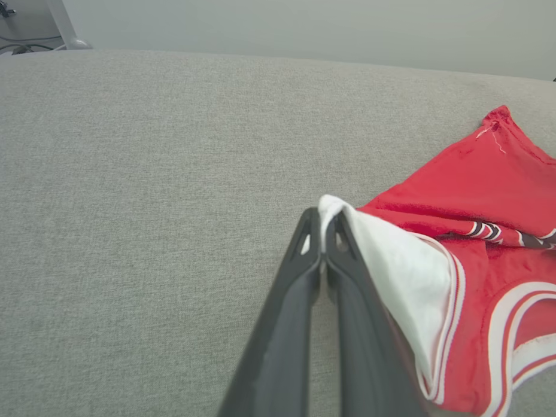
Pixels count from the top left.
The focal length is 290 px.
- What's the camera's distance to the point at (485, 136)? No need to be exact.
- about 0.30 metres
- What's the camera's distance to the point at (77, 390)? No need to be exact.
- about 0.17 metres
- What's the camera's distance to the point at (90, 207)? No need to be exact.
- about 0.23 metres
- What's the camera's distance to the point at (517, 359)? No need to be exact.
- about 0.19 metres
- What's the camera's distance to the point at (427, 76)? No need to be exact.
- about 0.41 metres
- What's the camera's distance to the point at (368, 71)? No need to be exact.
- about 0.39 metres
